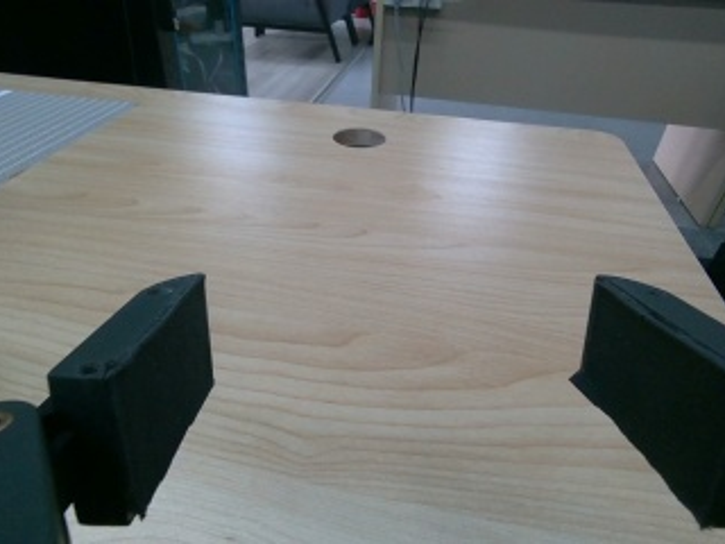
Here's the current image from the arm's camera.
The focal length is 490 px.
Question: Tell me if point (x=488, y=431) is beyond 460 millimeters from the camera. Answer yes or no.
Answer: No.

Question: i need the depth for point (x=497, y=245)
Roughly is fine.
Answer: Maybe 323 millimeters.

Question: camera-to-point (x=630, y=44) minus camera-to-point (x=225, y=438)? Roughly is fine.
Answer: Roughly 1213 millimeters farther from the camera.

